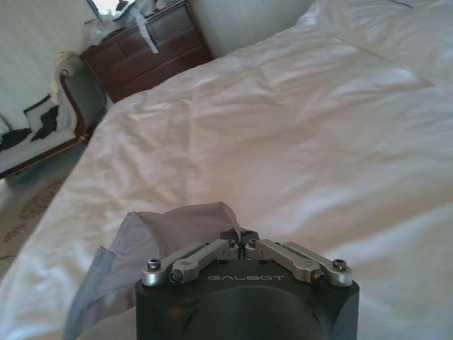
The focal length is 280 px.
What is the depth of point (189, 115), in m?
0.959
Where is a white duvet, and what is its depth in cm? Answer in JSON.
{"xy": [315, 129], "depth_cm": 57.5}
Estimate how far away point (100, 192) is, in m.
0.775
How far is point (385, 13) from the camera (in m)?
0.774
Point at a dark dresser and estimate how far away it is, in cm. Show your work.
Location: (126, 67)
Edge pixels: (96, 76), (199, 28)
Size in the image = √((199 - 96)² + (76 - 28)²) = 114 px
Actual size ≈ 113.1 cm
Distance from the camera = focal length × actual size / size in the image = 280 × 113.1 / 114 = 277.8 cm
